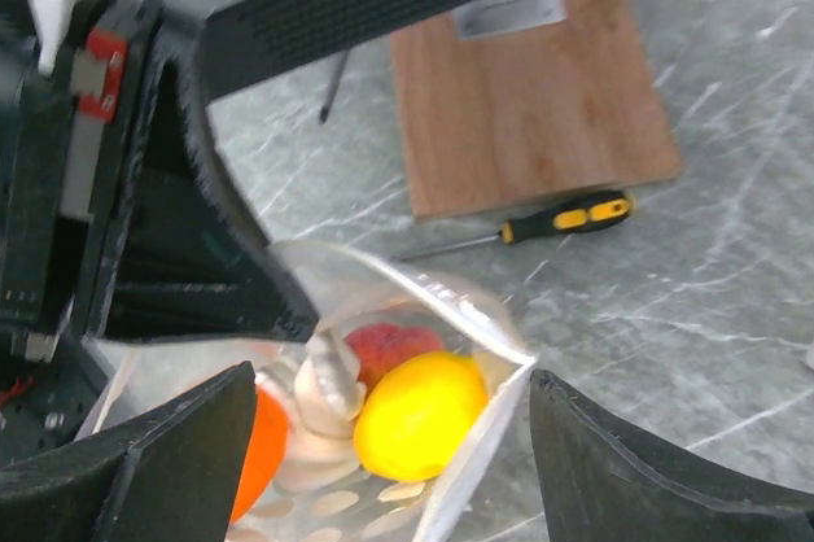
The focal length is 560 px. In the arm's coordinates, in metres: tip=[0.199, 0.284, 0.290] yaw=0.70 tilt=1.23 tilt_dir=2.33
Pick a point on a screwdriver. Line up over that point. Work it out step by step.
Screwdriver: at (596, 210)
Spot straight below the gripper: (447, 449)
Error right in the image: about 0.111 m
Error up in the image: about 0.186 m
Image right, in the arm's axes = (cos(yaw), sin(yaw)) = (cos(0.70), sin(0.70)) = (0.765, 0.644)
Image up, in the arm's axes = (-sin(yaw), cos(yaw)) = (-0.644, 0.765)
Move = error right * image right + error up * image up = 0.111 * (0.765, 0.644) + 0.186 * (-0.644, 0.765) = (-0.035, 0.214) m
New position = tip + move = (0.199, 0.284) + (-0.035, 0.214) = (0.164, 0.498) m
Distance to move = sqrt((-0.035)^2 + 0.214^2) = 0.217 m
Lined up already (within 0.02 m)? 0.217 >= 0.02, so no
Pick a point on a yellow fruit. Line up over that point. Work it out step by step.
Yellow fruit: at (429, 398)
Spot straight below the gripper: (447, 449)
Error right in the image: about -0.009 m
Error up in the image: about 0.027 m
Image right, in the arm's axes = (cos(yaw), sin(yaw)) = (cos(0.70), sin(0.70)) = (0.765, 0.644)
Image up, in the arm's axes = (-sin(yaw), cos(yaw)) = (-0.644, 0.765)
Move = error right * image right + error up * image up = -0.009 * (0.765, 0.644) + 0.027 * (-0.644, 0.765) = (-0.024, 0.015) m
New position = tip + move = (0.199, 0.284) + (-0.024, 0.015) = (0.175, 0.299) m
Distance to move = sqrt((-0.024)^2 + 0.015^2) = 0.028 m
Lined up already (within 0.02 m)? 0.028 >= 0.02, so no
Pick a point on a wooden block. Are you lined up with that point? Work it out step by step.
Wooden block: at (535, 119)
Spot straight below the gripper: (447, 449)
Error right in the image: about 0.073 m
Error up in the image: about 0.285 m
Image right, in the arm's axes = (cos(yaw), sin(yaw)) = (cos(0.70), sin(0.70)) = (0.765, 0.644)
Image up, in the arm's axes = (-sin(yaw), cos(yaw)) = (-0.644, 0.765)
Move = error right * image right + error up * image up = 0.073 * (0.765, 0.644) + 0.285 * (-0.644, 0.765) = (-0.128, 0.265) m
New position = tip + move = (0.199, 0.284) + (-0.128, 0.265) = (0.071, 0.549) m
Distance to move = sqrt((-0.128)^2 + 0.265^2) = 0.294 m
Lined up (within 0.02 m)? 0.294 >= 0.02, so no
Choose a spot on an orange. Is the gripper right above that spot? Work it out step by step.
Orange: at (265, 454)
Spot straight below the gripper: (447, 449)
Error right in the image: about -0.090 m
Error up in the image: about -0.006 m
Image right, in the arm's axes = (cos(yaw), sin(yaw)) = (cos(0.70), sin(0.70)) = (0.765, 0.644)
Image up, in the arm's axes = (-sin(yaw), cos(yaw)) = (-0.644, 0.765)
Move = error right * image right + error up * image up = -0.090 * (0.765, 0.644) + (-0.006) * (-0.644, 0.765) = (-0.065, -0.063) m
New position = tip + move = (0.199, 0.284) + (-0.065, -0.063) = (0.134, 0.221) m
Distance to move = sqrt((-0.065)^2 + (-0.063)^2) = 0.091 m
Lined up (within 0.02 m)? 0.091 >= 0.02, so no
